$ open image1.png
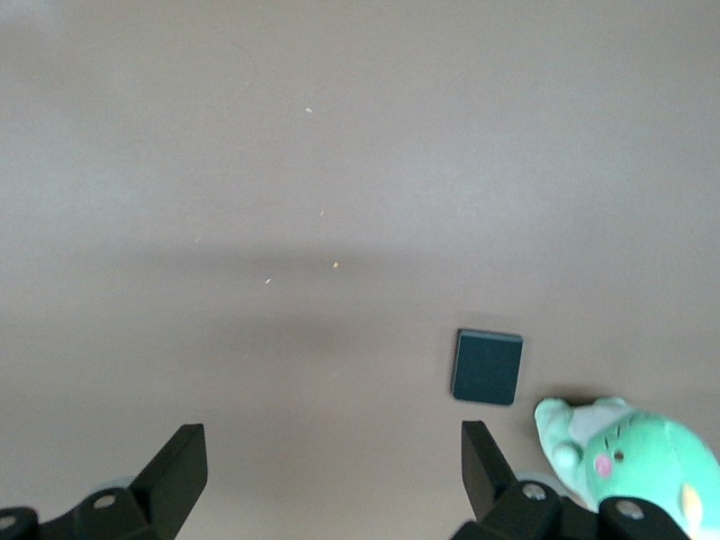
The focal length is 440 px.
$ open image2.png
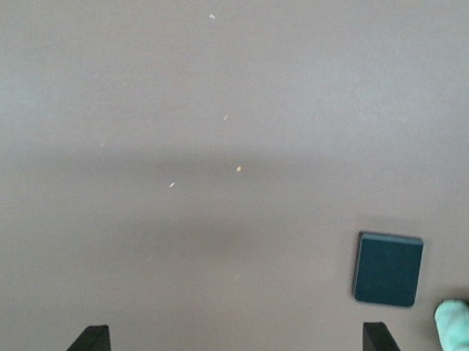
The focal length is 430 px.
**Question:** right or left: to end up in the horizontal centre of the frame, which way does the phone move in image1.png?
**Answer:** left

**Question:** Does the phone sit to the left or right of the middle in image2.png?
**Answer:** right

